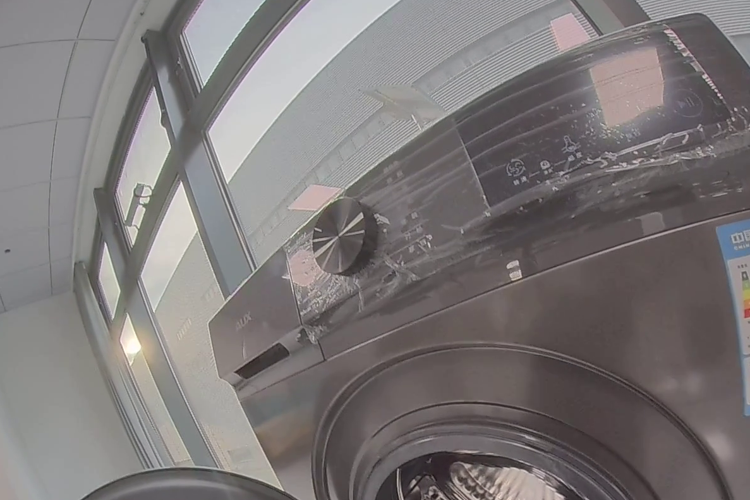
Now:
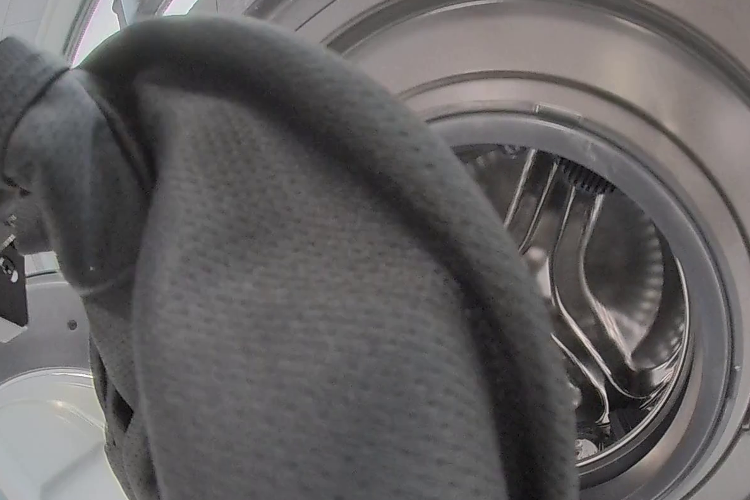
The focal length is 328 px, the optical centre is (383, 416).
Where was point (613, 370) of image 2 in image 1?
out of view
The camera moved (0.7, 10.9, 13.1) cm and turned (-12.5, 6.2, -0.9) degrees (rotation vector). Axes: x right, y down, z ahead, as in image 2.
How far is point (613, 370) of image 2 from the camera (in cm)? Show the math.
In image 1: out of view, so can't triangulate
Depth ~ 41.5 cm
